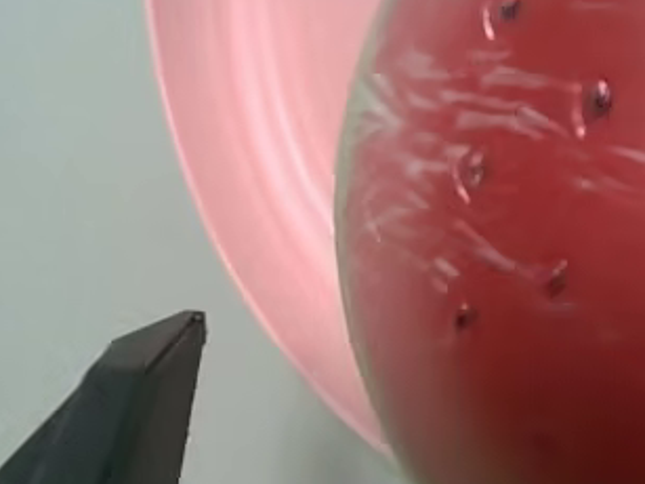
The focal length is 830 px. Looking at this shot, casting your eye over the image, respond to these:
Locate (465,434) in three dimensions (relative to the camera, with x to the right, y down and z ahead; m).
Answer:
(0.017, 0.023, 0.095)

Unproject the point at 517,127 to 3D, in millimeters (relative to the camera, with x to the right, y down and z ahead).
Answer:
(20, -11, 83)

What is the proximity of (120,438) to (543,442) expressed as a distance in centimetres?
4.7

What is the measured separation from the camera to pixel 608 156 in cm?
8.0

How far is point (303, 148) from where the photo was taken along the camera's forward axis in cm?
16.3

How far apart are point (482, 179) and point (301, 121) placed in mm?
82

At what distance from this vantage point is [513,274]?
87 millimetres

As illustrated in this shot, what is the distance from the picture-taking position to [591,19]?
7.8 centimetres

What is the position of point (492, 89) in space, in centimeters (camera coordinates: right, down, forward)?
(1.7, -1.5, 8.3)

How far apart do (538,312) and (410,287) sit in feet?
0.048

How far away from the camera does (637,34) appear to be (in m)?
0.076

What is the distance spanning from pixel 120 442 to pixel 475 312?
1.62 inches

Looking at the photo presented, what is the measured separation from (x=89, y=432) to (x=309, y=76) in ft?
0.293

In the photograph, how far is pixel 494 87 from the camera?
83 mm

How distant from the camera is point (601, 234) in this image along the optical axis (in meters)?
0.082

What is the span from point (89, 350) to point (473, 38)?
0.640 feet

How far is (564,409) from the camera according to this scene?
8.8 cm

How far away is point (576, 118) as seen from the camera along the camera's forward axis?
0.264 ft
